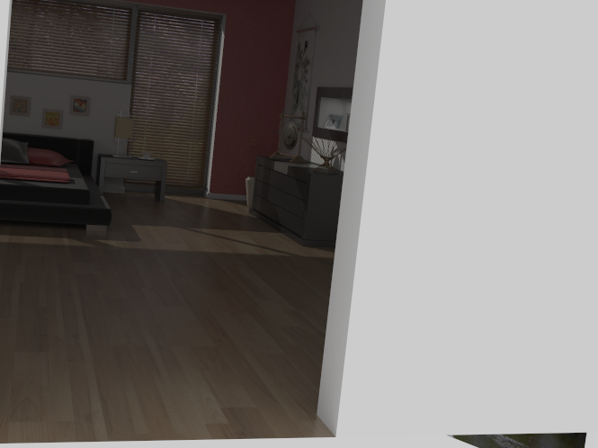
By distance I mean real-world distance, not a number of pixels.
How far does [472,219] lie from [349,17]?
498cm

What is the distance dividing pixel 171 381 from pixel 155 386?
9 cm

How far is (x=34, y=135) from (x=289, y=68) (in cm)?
296

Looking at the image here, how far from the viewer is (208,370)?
3407mm

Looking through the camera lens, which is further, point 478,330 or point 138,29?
point 138,29

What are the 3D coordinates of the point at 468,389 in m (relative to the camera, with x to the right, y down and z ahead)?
(0.62, 0.61, 3.02)

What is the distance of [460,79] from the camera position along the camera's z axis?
9.18 ft

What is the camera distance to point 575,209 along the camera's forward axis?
3.03 metres

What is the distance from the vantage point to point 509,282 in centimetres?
300

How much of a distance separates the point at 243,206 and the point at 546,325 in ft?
19.4

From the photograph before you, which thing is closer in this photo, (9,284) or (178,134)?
(9,284)

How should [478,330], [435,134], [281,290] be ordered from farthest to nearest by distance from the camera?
[281,290]
[478,330]
[435,134]

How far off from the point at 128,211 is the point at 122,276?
2671 mm

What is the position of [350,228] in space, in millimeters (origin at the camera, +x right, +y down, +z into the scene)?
(181, 17, 2849)

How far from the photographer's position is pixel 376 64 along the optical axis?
2706 millimetres

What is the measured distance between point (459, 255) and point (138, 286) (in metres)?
2.35

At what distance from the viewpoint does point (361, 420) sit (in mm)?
2901

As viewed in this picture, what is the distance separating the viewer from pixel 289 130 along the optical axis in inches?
311

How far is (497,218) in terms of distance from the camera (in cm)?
294

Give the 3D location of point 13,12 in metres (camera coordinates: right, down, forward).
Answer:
(-3.06, -2.26, 8.28)

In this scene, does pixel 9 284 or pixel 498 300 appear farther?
pixel 9 284

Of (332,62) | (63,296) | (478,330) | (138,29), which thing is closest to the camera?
(478,330)

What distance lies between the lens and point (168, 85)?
897 cm
